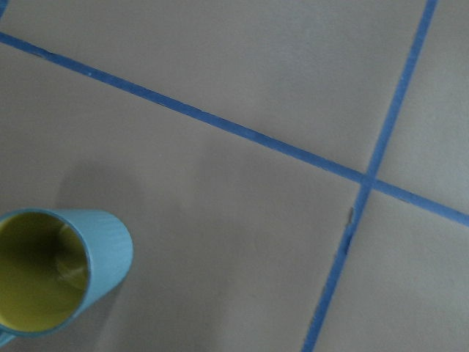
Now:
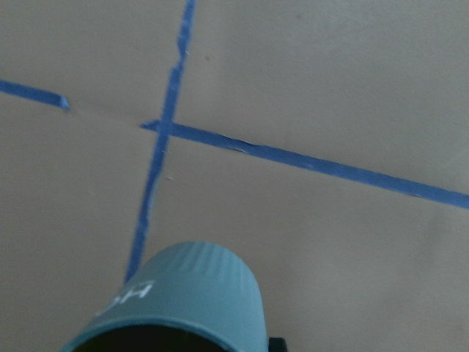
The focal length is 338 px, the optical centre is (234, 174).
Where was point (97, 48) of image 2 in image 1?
out of view
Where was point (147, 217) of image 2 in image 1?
out of view
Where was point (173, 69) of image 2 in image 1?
out of view
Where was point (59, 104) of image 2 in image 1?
out of view
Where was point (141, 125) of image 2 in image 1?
out of view
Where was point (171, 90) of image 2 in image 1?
out of view
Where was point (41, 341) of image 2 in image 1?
out of view
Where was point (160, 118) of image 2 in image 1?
out of view
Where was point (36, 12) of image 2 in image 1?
out of view
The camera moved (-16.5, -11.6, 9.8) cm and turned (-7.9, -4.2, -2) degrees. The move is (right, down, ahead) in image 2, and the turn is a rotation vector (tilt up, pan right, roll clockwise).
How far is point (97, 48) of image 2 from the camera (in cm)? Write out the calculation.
Match in image 1: out of view, so can't triangulate
Depth ≈ 23.9 cm
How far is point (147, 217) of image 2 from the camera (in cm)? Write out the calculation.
Match in image 1: out of view, so can't triangulate
Depth ≈ 24.5 cm
